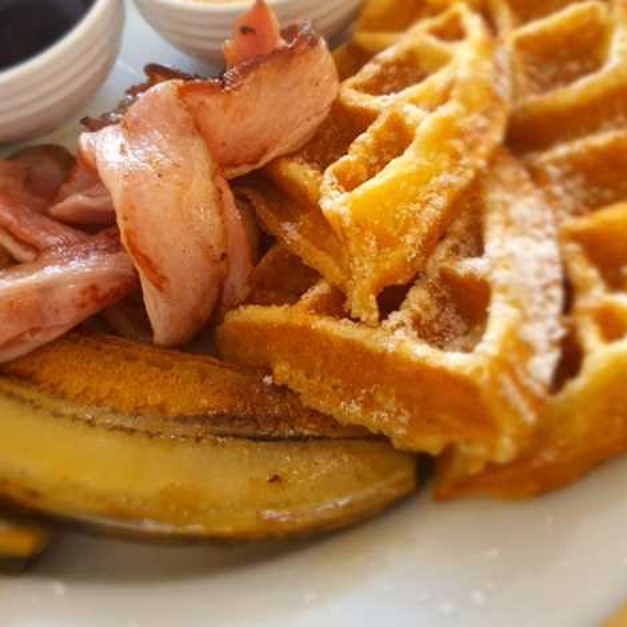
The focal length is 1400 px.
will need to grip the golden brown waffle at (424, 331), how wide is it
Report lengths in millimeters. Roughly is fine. 76 millimetres
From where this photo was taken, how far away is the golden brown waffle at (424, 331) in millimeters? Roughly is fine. 313 millimetres
